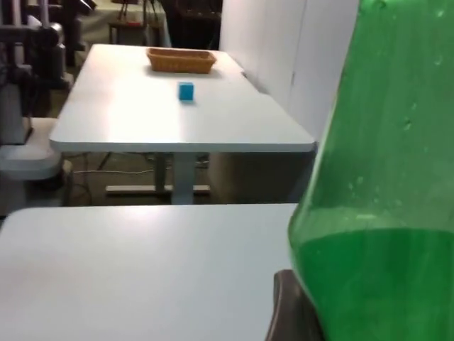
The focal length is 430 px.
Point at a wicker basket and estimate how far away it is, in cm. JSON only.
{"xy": [181, 60], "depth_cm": 191.0}
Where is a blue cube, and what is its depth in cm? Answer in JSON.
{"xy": [185, 90], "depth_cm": 152.5}
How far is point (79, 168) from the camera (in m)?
2.42
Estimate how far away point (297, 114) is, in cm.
136.0
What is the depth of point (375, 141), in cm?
8.0
